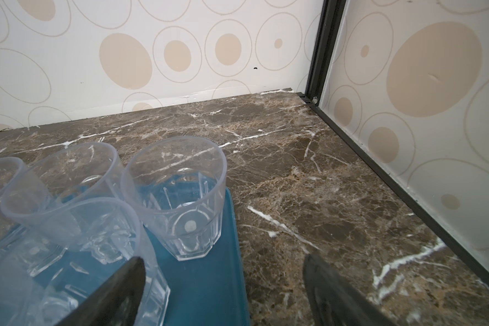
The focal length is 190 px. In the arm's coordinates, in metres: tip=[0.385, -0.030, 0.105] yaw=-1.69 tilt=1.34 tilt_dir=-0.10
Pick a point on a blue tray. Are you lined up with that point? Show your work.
Blue tray: pixel (207, 280)
Spot straight below the gripper: (234, 315)
Offset right in the picture ≈ -0.024 m
Offset up in the picture ≈ 0.024 m
Picture right, in the arm's axes = (cos(yaw), sin(yaw)) = (cos(-1.69), sin(-1.69)) = (-0.119, -0.993)
Picture up, in the arm's axes = (-sin(yaw), cos(yaw)) = (0.993, -0.119)
Move = offset right * picture right + offset up * picture up = -0.024 * (-0.119, -0.993) + 0.024 * (0.993, -0.119) = (0.027, 0.021) m
Goal = tip + move = (0.385, -0.030) + (0.027, 0.021) = (0.412, -0.009) m
Distance to move = sqrt(0.027^2 + 0.021^2) = 0.034 m
Lined up (within 0.02 m)? 0.034 >= 0.02, so no
